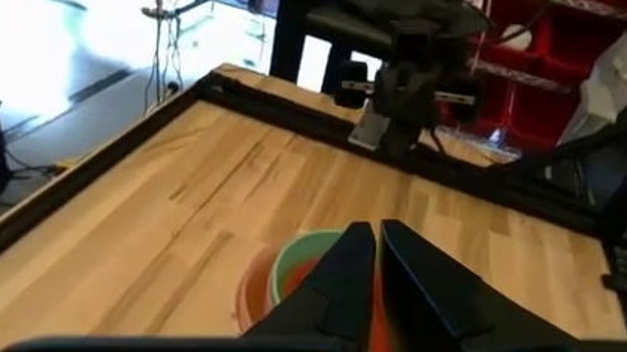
Is the point at [556, 231] nearer to the camera than the point at [182, 52], or the other way round?
=> point at [556, 231]
the point at [288, 99] vs the point at [376, 267], which is further away
=> point at [288, 99]
How far off is the point at [288, 99] from the point at [105, 69] in millimeters? Digits only.
=> 1926
How far back from the lens is the point at [391, 167] in millimeters? Digits only.
=> 831
The point at [105, 69]: more than 5000 millimetres from the lens or not? Return a boolean.
=> false
Report the depth value at the point at [70, 296]. (Unit: millimeters) Digits only.
=> 500
